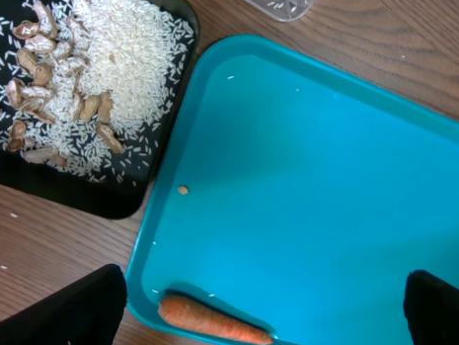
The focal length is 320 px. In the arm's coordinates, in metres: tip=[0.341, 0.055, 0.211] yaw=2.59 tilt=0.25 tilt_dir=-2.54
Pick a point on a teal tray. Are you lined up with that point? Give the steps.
Teal tray: pixel (354, 192)
Spot straight below the gripper: (242, 152)
Offset right in the image ≈ 0.112 m
Offset up in the image ≈ -0.040 m
Image right, in the arm's axes = (cos(yaw), sin(yaw)) = (cos(2.59), sin(2.59)) = (-0.852, 0.524)
Image up, in the arm's axes = (-sin(yaw), cos(yaw)) = (-0.524, -0.852)
Move = offset right × image right + offset up × image up = 0.112 × (-0.852, 0.524) + (-0.040) × (-0.524, -0.852) = (-0.074, 0.093) m
Goal = tip + move = (0.341, 0.055) + (-0.074, 0.093) = (0.267, 0.148) m
Length of the move = √((-0.074)² + 0.093²) = 0.119 m
Lined up (within 0.02 m)? 0.119 ≥ 0.02, so no
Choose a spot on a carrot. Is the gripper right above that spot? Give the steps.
Carrot: pixel (183, 312)
Spot straight below the gripper: (242, 152)
Offset right in the image ≈ -0.060 m
Offset up in the image ≈ -0.156 m
Image right, in the arm's axes = (cos(yaw), sin(yaw)) = (cos(2.59), sin(2.59)) = (-0.852, 0.524)
Image up, in the arm's axes = (-sin(yaw), cos(yaw)) = (-0.524, -0.852)
Move = offset right × image right + offset up × image up = -0.060 × (-0.852, 0.524) + (-0.156) × (-0.524, -0.852) = (0.133, 0.101) m
Goal = tip + move = (0.341, 0.055) + (0.133, 0.101) = (0.474, 0.156) m
Length of the move = √(0.133² + 0.101²) = 0.167 m
Lined up (within 0.02 m)? 0.167 ≥ 0.02, so no
